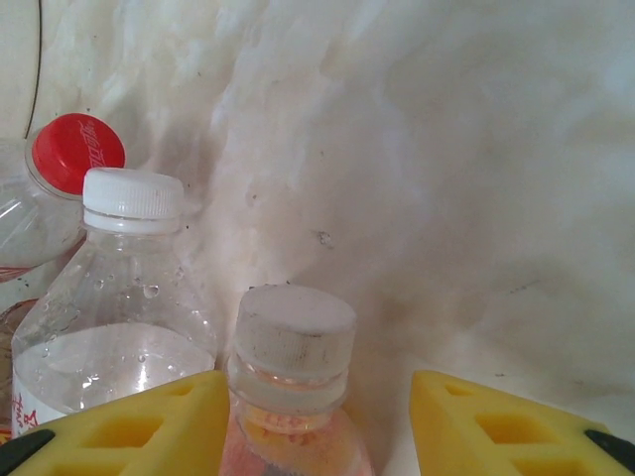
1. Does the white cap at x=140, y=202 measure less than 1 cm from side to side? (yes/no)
no
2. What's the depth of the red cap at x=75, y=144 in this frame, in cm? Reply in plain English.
Around 14.7 cm.
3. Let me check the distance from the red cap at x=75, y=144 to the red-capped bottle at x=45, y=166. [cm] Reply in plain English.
Around 1.4 cm, point to point.
